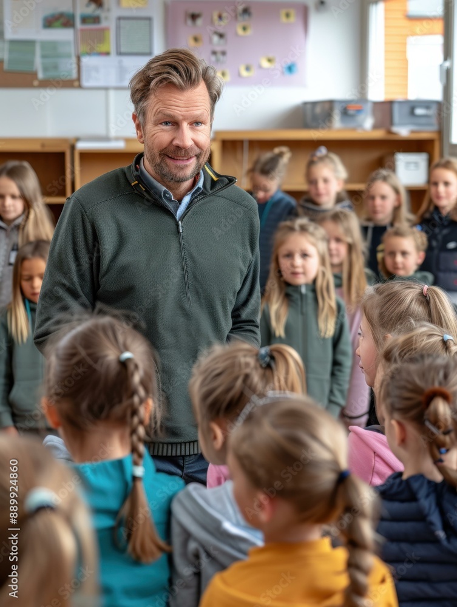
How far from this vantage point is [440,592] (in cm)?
121

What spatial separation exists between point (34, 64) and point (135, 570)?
5.14m

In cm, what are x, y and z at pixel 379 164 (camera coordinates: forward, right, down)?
(586, 120, -110)

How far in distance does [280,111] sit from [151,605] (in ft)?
17.0

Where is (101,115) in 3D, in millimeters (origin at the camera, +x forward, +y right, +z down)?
(5691, -980, -1445)

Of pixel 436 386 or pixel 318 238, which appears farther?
pixel 318 238

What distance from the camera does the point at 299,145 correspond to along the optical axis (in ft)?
19.0

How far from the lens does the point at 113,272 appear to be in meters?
1.62

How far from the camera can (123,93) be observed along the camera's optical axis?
570cm

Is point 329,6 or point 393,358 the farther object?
point 329,6

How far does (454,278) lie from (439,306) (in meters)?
2.18

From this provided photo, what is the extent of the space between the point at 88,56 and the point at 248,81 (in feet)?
4.10

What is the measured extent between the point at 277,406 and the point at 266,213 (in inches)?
131

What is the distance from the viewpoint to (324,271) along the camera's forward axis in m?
3.12

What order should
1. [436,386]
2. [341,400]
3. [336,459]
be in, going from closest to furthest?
[336,459] < [436,386] < [341,400]

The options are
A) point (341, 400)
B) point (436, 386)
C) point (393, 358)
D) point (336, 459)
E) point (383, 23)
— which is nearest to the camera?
point (336, 459)

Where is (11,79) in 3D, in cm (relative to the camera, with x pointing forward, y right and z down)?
(557, -163, -168)

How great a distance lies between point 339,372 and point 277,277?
48 cm

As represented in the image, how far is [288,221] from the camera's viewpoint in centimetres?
325

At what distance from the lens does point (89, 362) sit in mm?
1232

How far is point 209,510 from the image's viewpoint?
1171 millimetres

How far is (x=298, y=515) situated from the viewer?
1.00 meters

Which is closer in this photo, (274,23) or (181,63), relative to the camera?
(181,63)
